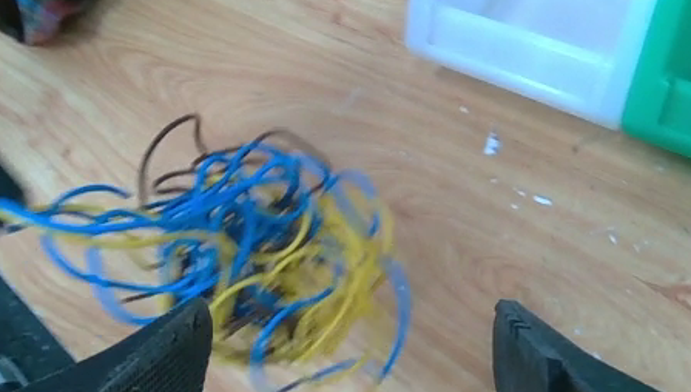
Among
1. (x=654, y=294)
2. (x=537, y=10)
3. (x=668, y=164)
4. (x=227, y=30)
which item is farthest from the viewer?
(x=227, y=30)

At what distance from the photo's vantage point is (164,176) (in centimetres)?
41.7

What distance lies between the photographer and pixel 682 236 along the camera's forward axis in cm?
28.0

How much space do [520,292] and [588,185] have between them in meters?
0.061

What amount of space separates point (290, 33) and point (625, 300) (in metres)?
0.267

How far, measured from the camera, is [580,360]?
10.4 centimetres

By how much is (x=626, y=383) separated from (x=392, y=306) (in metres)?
0.228

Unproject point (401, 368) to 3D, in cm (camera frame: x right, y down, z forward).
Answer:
(2.6, 8.0, 30.4)

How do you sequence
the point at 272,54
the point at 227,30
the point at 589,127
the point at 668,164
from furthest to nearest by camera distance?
1. the point at 227,30
2. the point at 272,54
3. the point at 589,127
4. the point at 668,164

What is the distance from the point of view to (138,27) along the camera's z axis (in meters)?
0.501

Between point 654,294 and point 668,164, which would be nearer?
point 654,294

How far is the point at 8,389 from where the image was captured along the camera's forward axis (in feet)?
1.288

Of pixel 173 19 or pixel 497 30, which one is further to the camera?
pixel 173 19

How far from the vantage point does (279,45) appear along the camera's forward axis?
0.433 meters

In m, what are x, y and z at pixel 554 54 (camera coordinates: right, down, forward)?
(0.094, -0.063, 0.296)

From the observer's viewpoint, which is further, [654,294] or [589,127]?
[589,127]

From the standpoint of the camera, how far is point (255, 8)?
45.9 centimetres

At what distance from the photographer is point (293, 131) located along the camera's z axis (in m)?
0.396

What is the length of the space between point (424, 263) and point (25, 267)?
26.9cm

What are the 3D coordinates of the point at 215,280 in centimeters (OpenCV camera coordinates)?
(-3.9, 2.5, 19.9)

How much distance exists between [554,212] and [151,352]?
23.8 cm

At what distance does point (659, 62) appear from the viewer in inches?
10.30

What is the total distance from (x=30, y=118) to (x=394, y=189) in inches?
12.03
